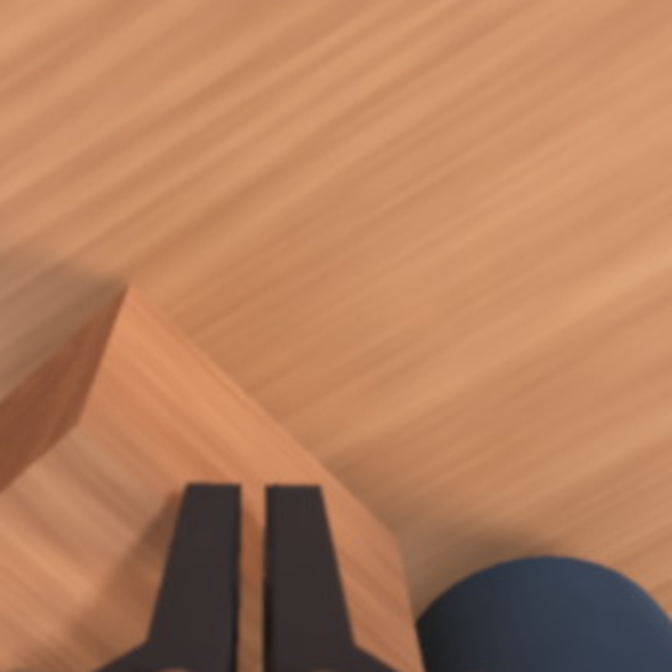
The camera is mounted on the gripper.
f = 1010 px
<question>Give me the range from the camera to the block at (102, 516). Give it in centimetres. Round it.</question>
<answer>The camera is 15 centimetres from the block at (102, 516).</answer>
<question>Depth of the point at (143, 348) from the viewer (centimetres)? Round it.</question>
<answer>17 centimetres from the camera.</answer>
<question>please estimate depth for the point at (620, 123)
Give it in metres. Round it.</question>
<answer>0.18 metres.</answer>
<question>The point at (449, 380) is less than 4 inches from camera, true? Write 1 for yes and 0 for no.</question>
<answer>0</answer>
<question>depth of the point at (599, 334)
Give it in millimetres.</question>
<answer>About 200 millimetres from the camera.</answer>
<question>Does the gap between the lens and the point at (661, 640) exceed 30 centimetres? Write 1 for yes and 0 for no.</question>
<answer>0</answer>
